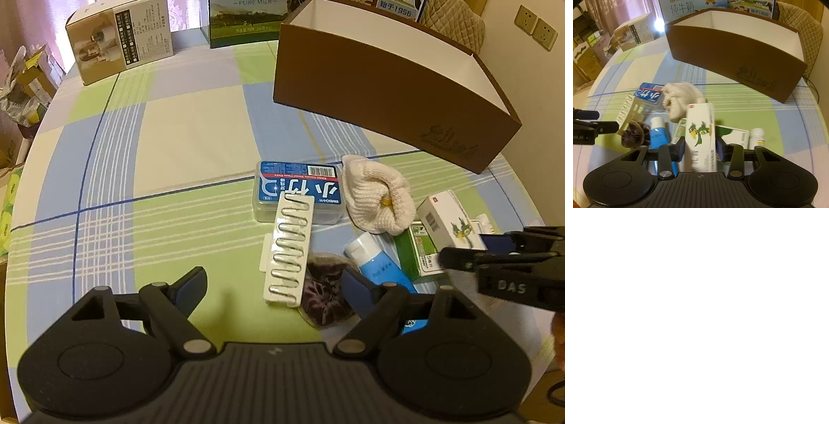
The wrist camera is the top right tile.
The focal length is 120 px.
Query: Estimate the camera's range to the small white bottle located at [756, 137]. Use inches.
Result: 6.8 in.
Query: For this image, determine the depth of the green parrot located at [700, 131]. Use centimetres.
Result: Somewhere near 13.8 cm.
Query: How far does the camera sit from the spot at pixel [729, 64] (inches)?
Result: Around 9.5 in.
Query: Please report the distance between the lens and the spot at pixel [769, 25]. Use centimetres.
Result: Close to 27.5 cm.
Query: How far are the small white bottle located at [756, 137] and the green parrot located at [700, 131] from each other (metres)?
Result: About 0.096 m.
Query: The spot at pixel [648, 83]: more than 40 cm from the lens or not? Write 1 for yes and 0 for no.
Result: 0
